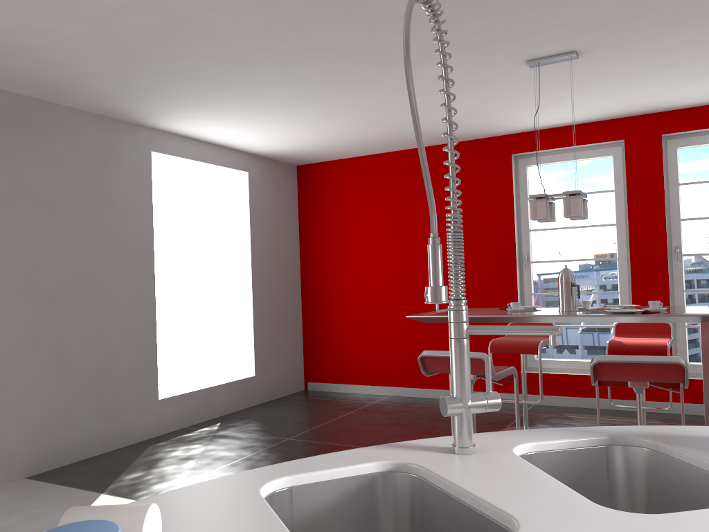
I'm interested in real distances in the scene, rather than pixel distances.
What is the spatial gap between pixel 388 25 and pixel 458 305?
246cm

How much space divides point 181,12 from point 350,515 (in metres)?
2.68

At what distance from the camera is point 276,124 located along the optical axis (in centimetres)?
526

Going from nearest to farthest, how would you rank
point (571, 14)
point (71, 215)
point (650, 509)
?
point (650, 509) < point (571, 14) < point (71, 215)

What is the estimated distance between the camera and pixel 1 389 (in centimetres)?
400

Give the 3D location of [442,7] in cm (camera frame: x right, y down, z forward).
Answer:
(44, -131, 310)

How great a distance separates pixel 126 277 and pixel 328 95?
7.09ft

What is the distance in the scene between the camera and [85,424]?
14.9 ft

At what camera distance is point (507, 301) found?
5.96 m

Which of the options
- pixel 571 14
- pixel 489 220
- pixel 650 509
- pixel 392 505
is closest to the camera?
pixel 392 505

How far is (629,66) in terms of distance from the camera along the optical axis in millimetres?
4099

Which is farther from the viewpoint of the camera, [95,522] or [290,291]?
[290,291]

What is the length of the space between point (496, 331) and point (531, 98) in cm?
398

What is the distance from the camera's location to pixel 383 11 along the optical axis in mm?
3122

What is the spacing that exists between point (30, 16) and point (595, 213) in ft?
15.5

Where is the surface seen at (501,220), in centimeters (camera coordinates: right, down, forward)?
(143, -44, 599)

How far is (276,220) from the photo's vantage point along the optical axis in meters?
6.75

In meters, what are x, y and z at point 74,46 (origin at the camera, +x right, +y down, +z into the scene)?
(-1.56, -1.22, 3.43)

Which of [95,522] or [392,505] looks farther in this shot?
[392,505]

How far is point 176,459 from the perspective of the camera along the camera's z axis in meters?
4.42

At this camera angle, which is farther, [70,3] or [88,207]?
[88,207]

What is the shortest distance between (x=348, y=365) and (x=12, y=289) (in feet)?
11.9

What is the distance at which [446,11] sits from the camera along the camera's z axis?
315 cm
